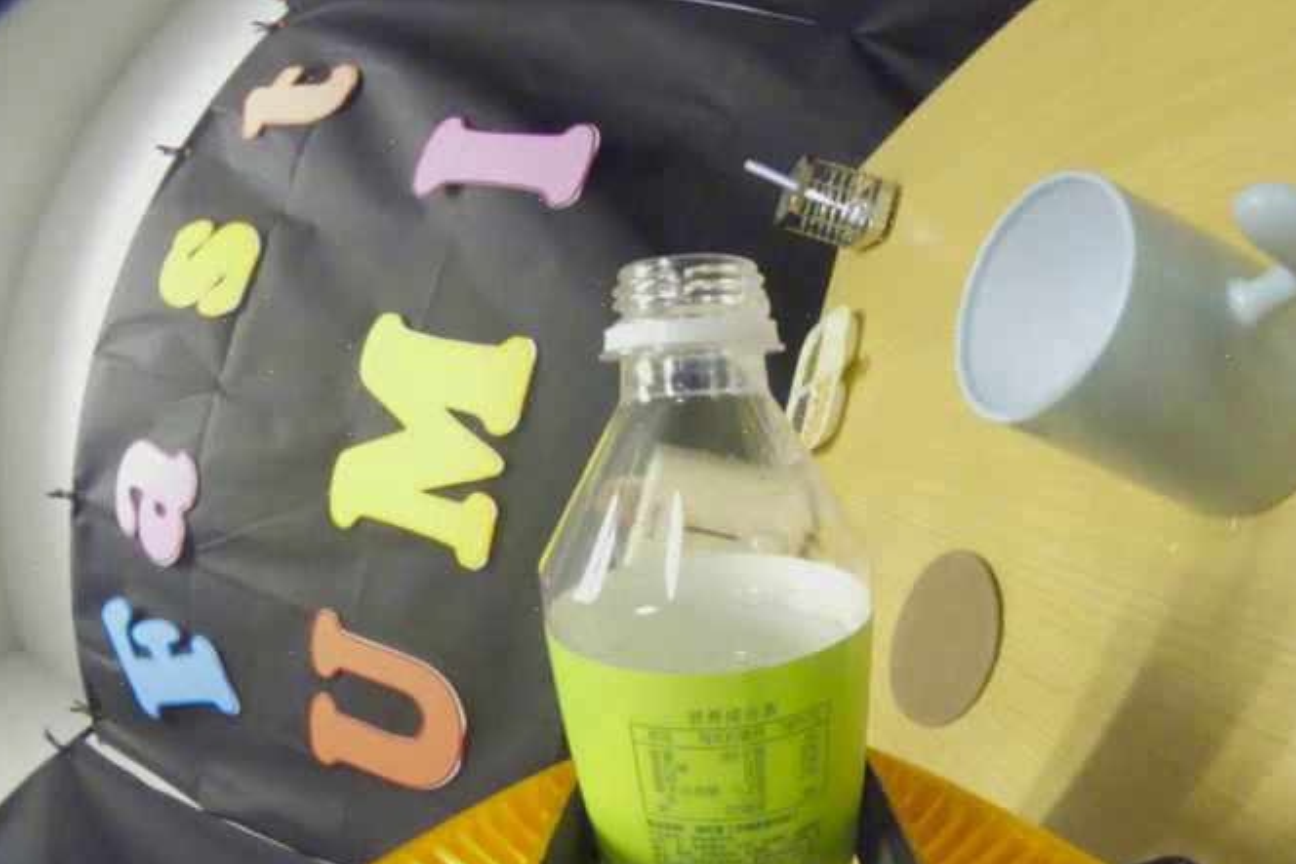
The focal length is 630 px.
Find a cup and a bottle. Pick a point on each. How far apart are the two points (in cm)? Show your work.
Cup: at (1115, 359), depth ≈ 10.0 cm
Bottle: at (707, 560), depth ≈ 9.9 cm
Difference in the image plane ≈ 8.8 cm
Depth difference = 10.0 - 9.9 = 0.1 cm
Total distance = √(difference in the image plane² + depth difference²) = √(8.8² + 0.1²) = 8.8 cm
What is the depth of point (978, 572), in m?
0.307
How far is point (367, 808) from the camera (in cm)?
85.4
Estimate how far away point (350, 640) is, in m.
0.842
